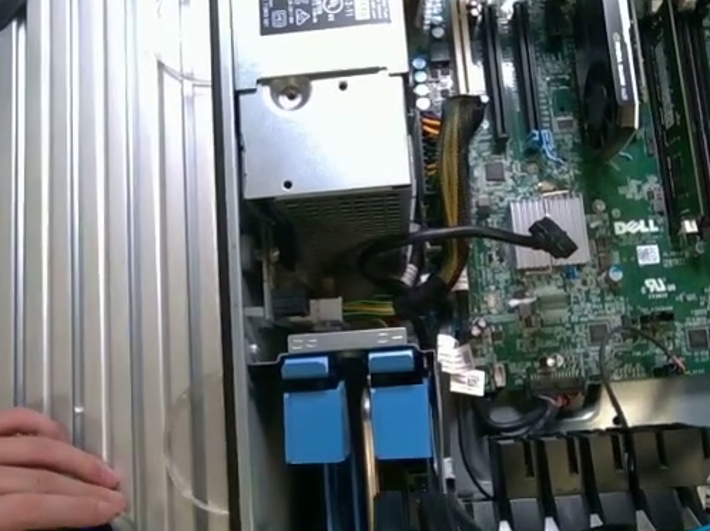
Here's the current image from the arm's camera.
(1) The drive cage near (341, 339) or the point at (136, 27): which one is nearer the camera?
Solution: The drive cage near (341, 339).
(2) The point at (536, 163) or the disk near (399, 416): which one is nearer the camera?
Solution: The disk near (399, 416).
(3) The point at (153, 390) or the point at (388, 222): which one is nearer the camera?
Solution: The point at (388, 222).
(4) The point at (12, 121) or the point at (579, 308): which one is nearer the camera?
Solution: The point at (579, 308).
